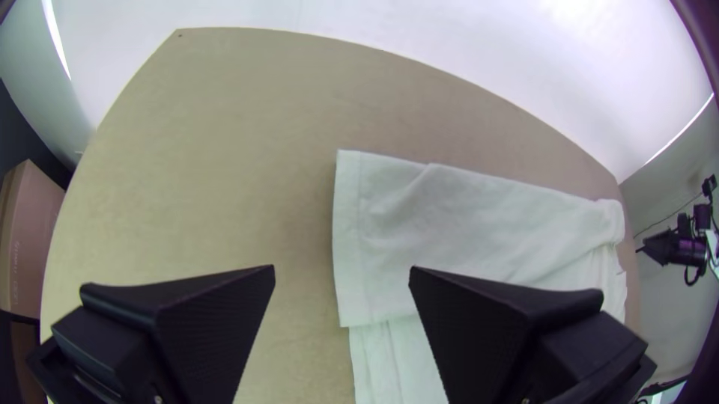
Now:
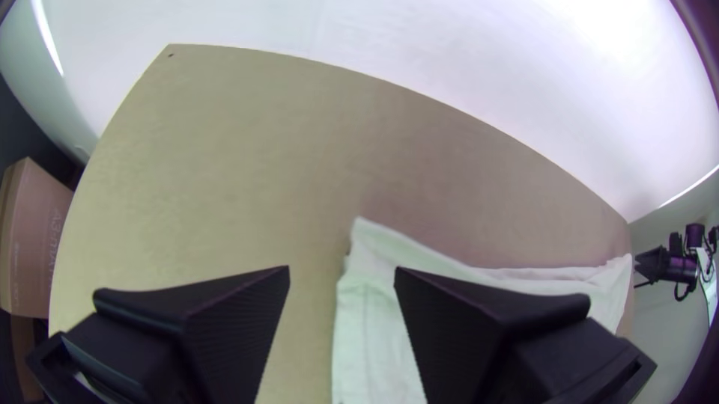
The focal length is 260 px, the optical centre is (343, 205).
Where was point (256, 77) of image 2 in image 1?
[255, 44]
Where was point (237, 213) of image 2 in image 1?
[244, 129]
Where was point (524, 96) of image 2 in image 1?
[485, 49]
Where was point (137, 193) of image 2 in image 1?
[154, 125]
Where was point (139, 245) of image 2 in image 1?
[152, 162]
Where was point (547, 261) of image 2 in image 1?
[533, 185]
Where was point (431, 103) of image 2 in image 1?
[403, 59]
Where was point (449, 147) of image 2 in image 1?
[421, 88]
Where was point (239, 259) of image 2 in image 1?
[244, 162]
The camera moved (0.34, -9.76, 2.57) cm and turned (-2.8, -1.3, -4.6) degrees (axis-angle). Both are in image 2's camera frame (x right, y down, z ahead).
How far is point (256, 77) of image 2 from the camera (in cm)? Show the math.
Match in image 1: (255, 44)
Lens distortion: too large to triangulate
Depth by eye ≈ 25.1 cm
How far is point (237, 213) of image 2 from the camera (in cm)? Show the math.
Match in image 1: (244, 129)
Lens distortion: too large to triangulate
Depth by eye ≈ 19.9 cm
